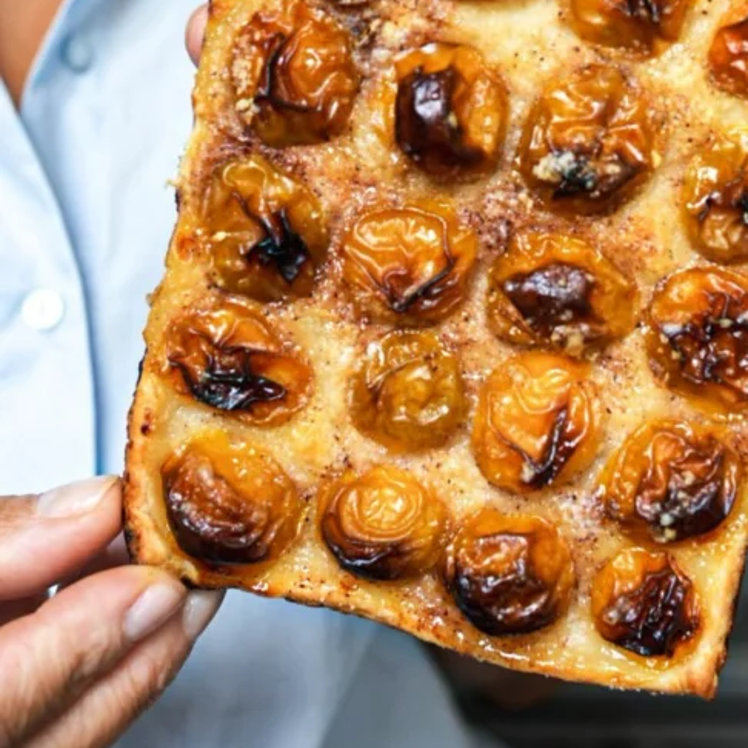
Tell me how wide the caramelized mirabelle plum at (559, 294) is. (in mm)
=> 33 mm
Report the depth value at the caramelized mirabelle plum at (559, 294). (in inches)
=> 22.9 in
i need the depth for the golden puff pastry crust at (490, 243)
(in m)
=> 0.591 m
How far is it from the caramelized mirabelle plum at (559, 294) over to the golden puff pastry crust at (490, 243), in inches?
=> 0.8 in
